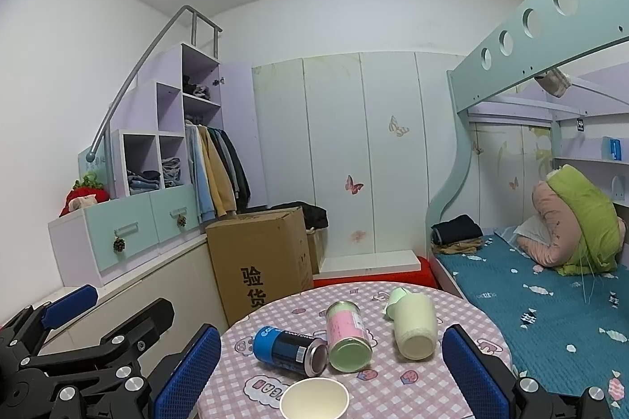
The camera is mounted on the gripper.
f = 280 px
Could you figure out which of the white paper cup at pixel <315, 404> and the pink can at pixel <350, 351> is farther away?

pink can

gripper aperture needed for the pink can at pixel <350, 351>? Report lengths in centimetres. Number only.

6.4

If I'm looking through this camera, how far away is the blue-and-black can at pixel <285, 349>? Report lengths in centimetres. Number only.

40.7

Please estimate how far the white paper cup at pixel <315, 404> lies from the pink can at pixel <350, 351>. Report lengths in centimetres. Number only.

12.7

